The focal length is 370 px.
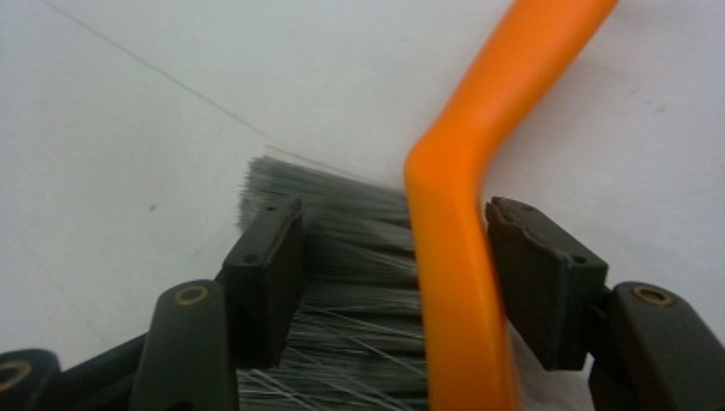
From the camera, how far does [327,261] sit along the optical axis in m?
0.102

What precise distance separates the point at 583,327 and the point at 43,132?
0.223 m

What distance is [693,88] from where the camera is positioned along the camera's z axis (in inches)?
4.50

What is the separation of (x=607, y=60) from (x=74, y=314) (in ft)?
0.683

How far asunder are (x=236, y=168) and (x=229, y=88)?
39mm

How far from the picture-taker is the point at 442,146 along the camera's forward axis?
9.5 centimetres

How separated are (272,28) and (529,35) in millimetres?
112

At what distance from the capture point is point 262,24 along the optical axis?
16.4cm

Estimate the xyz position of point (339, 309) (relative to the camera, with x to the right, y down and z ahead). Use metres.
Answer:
(-0.006, 0.027, 0.098)

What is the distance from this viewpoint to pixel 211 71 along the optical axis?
16.2 cm

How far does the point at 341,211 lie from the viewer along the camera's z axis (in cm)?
10.8

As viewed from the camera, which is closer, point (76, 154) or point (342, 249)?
point (342, 249)

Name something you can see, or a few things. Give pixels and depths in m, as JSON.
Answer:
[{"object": "bristles", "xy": [351, 257], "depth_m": 0.101}, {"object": "orange handle", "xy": [453, 257], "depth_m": 0.085}]

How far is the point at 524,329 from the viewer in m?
0.077

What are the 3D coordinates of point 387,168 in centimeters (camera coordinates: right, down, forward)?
(0.9, -1.2, 12.8)

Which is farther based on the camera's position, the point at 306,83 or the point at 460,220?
the point at 306,83

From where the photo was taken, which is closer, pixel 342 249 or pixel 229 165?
pixel 342 249

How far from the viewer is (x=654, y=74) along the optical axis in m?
0.118
